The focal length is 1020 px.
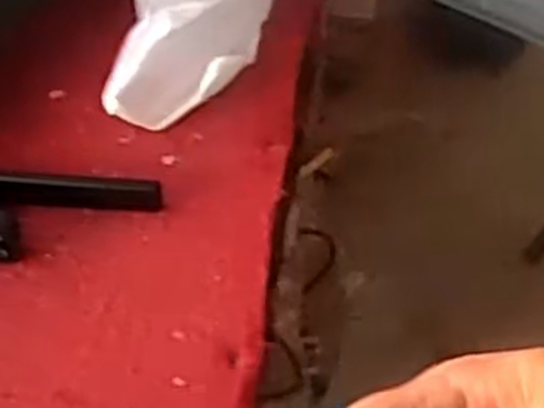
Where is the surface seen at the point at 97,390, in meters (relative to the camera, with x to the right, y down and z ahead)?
(-0.096, 0.103, 0.556)

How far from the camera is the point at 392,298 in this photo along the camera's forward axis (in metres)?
1.663

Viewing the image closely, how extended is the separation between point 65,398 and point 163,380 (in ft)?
0.177

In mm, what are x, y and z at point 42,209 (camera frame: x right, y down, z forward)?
(-142, 4, 635)

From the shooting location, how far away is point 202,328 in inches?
22.90

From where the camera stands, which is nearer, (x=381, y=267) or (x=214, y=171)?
(x=214, y=171)

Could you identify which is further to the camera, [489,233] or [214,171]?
[489,233]

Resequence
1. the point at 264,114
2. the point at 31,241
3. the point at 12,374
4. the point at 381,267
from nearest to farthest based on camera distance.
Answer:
the point at 12,374 → the point at 31,241 → the point at 264,114 → the point at 381,267

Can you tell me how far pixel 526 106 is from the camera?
5.793 ft

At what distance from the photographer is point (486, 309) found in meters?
1.673

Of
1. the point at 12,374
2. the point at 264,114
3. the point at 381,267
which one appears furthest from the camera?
the point at 381,267

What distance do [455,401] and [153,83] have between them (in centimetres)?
42.3

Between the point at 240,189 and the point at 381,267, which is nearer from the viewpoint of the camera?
the point at 240,189

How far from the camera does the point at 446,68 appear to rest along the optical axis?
1.983 meters

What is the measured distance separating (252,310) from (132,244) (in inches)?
3.52

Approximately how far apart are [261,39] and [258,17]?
16 millimetres

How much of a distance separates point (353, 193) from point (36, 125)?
3.573 ft

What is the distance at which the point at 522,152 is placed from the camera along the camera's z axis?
1.685 meters

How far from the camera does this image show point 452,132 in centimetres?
176.2

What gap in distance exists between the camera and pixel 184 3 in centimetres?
70.8

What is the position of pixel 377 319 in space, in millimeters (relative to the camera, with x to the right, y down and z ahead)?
(172, 189, 1644)

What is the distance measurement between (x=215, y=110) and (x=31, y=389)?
0.233 metres

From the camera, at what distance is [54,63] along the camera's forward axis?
708mm
